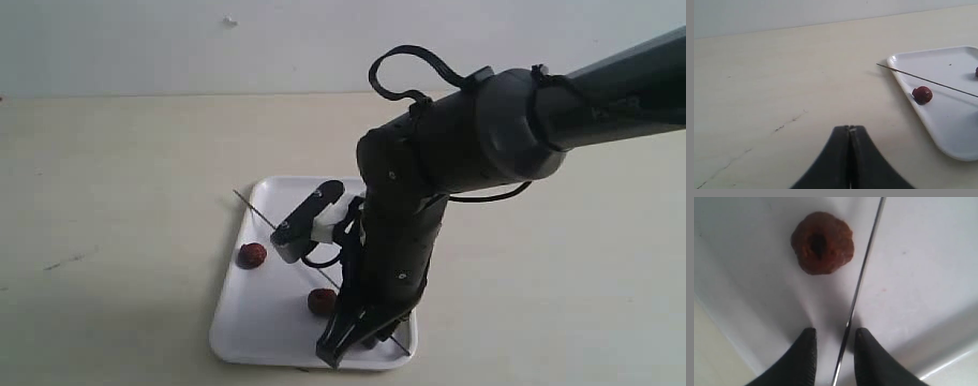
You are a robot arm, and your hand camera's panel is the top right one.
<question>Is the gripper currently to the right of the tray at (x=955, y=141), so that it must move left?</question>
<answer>No</answer>
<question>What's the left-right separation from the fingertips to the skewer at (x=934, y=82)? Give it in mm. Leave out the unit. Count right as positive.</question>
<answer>149</answer>
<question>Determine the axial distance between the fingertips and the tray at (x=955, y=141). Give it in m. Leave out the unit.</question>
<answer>0.195</answer>
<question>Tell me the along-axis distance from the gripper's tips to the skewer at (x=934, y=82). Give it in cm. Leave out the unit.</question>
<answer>32.1</answer>
